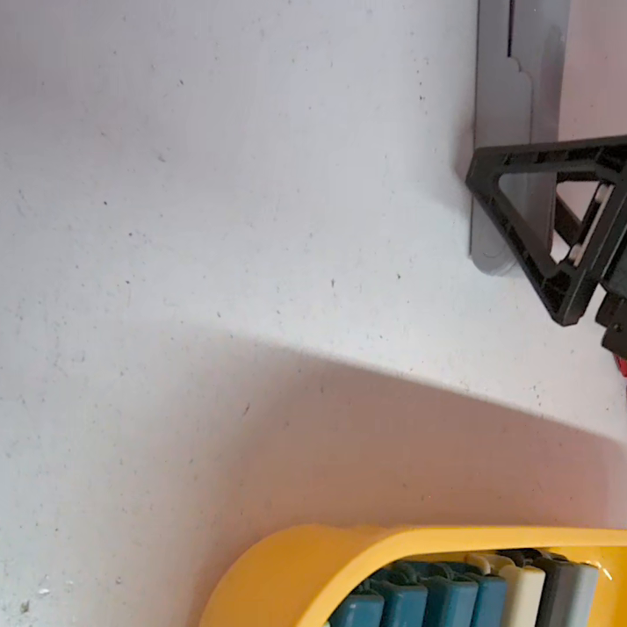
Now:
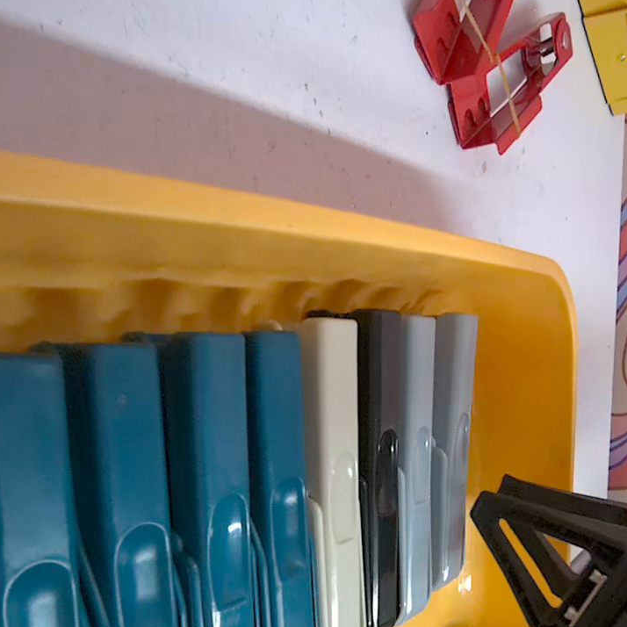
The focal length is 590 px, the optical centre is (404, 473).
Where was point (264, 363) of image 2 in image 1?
[483, 602]
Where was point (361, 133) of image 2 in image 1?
[563, 416]
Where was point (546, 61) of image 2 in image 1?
out of view
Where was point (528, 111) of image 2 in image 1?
out of view
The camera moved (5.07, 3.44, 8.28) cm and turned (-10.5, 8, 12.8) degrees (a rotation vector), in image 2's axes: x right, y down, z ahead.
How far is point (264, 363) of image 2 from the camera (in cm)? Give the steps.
Match in image 1: (483, 602)
Lens distortion: small, but non-square pixels can throw off triangulation
Depth by eye: about 19.7 cm
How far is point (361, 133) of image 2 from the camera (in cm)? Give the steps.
Match in image 1: (563, 416)
Lens distortion: small, but non-square pixels can throw off triangulation
Depth by eye: about 27.5 cm
